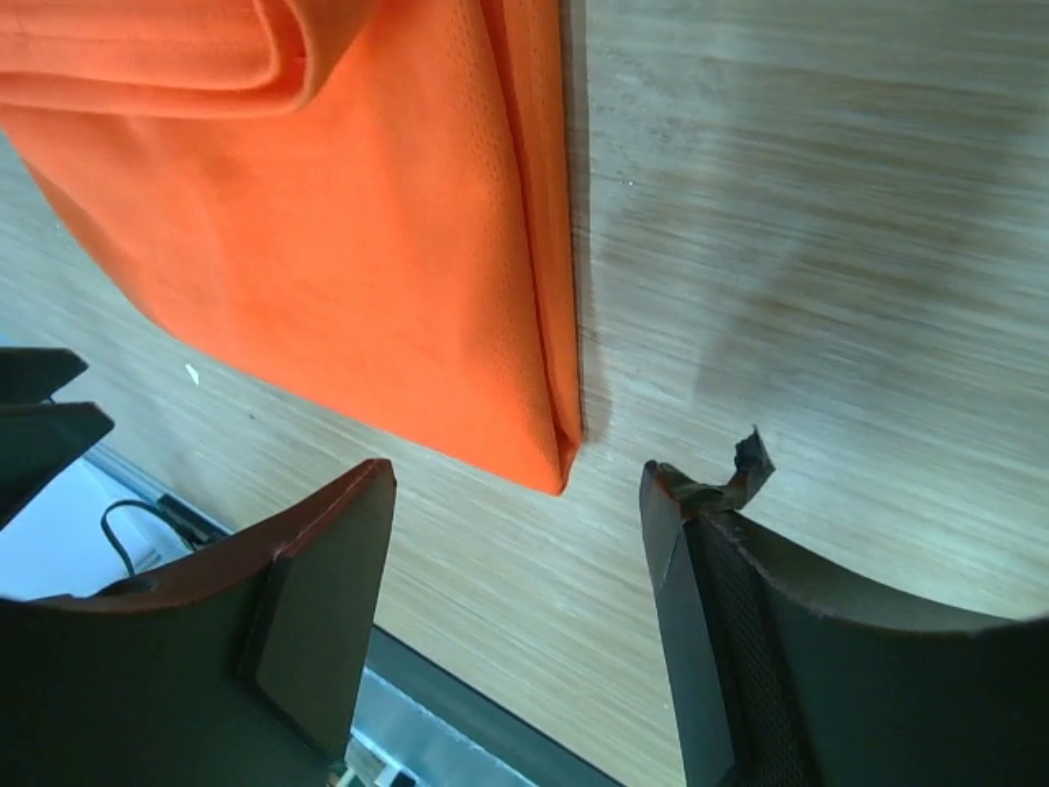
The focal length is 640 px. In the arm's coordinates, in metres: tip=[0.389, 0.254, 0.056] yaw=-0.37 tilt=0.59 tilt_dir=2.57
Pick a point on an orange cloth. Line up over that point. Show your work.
Orange cloth: at (318, 184)
Where the gripper would land: (600, 371)
Error right in the image ≈ -0.074 m
Error up in the image ≈ 0.041 m
Image right, in the arm's axes = (cos(yaw), sin(yaw)) = (cos(-0.37), sin(-0.37)) = (0.932, -0.362)
Image up, in the arm's axes = (-sin(yaw), cos(yaw)) = (0.362, 0.932)
Move = error right × image right + error up × image up = -0.074 × (0.932, -0.362) + 0.041 × (0.362, 0.932) = (-0.054, 0.065) m
New position = tip + move = (0.389, 0.254) + (-0.054, 0.065) = (0.335, 0.319) m
Length of the move = √((-0.054)² + 0.065²) = 0.085 m
Lined up to begin with (within 0.02 m)? 0.085 ≥ 0.02, so no
